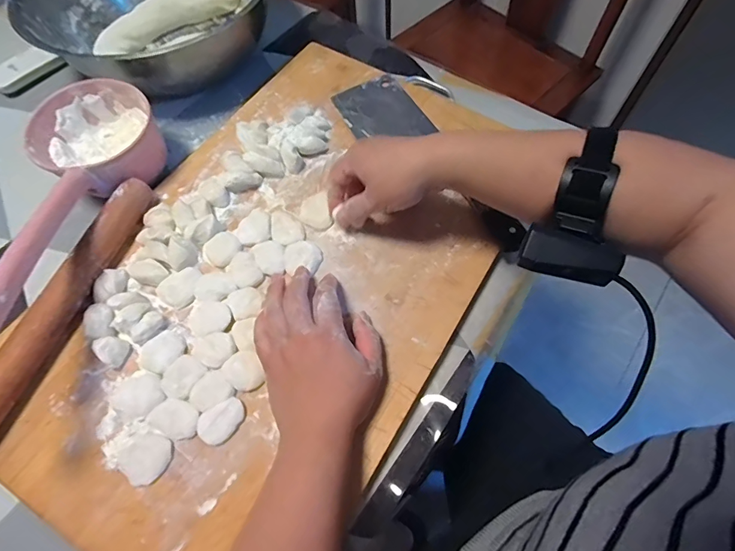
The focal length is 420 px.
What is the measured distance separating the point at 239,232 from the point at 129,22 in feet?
1.24

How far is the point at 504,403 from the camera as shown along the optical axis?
606 millimetres

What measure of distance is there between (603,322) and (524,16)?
2.870 ft

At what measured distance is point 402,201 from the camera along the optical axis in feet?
1.19

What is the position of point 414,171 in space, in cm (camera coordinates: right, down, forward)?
(3.9, -8.4, 33.8)

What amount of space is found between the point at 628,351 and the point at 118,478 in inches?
48.07

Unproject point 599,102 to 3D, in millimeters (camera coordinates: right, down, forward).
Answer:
(722, -537, 1257)

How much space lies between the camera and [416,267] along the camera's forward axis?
416mm

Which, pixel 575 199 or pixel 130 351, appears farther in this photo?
pixel 130 351

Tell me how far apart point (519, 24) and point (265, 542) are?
1.31 m

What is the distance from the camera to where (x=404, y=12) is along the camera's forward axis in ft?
4.51

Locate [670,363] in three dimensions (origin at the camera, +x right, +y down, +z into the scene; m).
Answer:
(0.794, 0.231, 1.050)

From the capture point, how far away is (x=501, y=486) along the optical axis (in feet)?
1.89

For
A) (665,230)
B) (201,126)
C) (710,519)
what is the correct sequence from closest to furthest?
(710,519) < (665,230) < (201,126)

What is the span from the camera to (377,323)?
392 mm

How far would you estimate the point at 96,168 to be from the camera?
0.42 m

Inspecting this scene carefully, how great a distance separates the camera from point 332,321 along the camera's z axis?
1.124ft

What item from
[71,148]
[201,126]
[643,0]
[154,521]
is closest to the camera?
[154,521]

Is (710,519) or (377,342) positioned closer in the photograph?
(710,519)

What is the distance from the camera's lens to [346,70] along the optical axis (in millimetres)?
543

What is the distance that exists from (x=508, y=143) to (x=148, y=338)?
346 mm

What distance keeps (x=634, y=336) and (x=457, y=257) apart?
101.6 cm

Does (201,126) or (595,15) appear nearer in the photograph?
(201,126)
